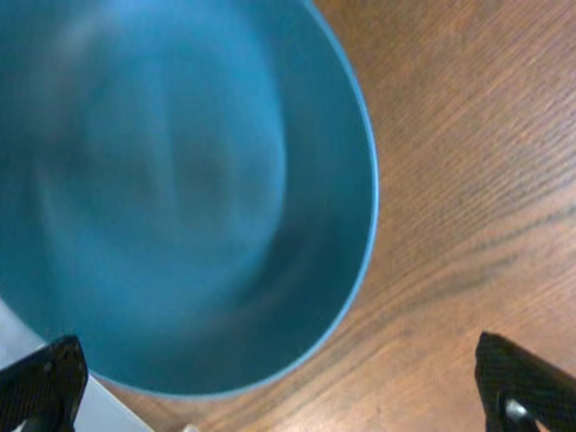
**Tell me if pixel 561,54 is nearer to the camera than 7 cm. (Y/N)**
N

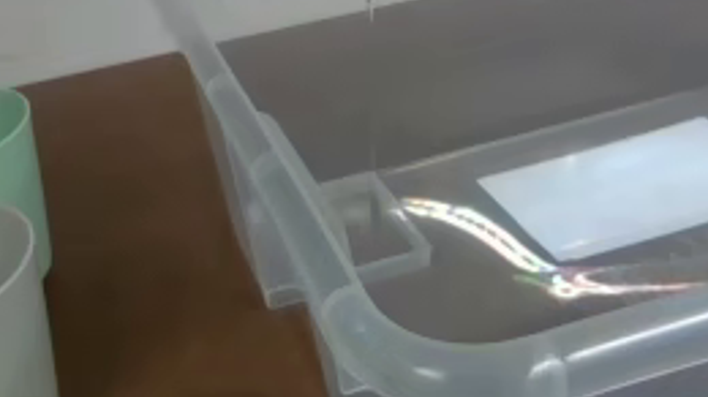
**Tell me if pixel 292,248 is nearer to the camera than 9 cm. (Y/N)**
N

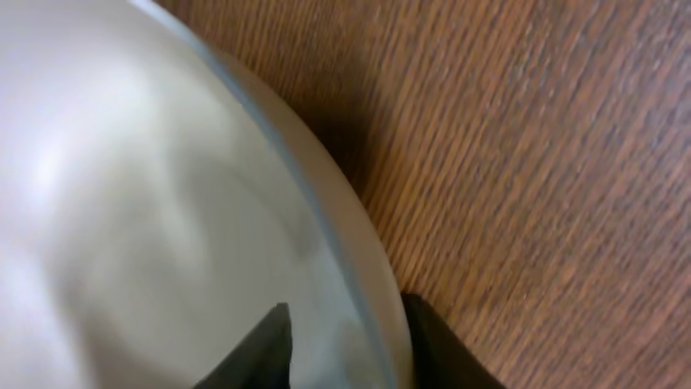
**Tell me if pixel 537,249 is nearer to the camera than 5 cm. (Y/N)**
N

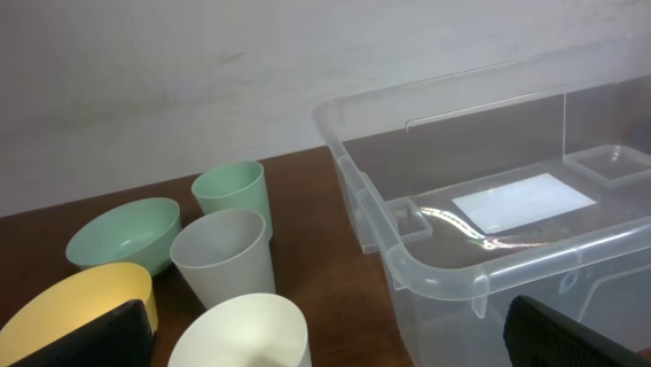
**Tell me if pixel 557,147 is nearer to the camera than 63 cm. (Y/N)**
Y

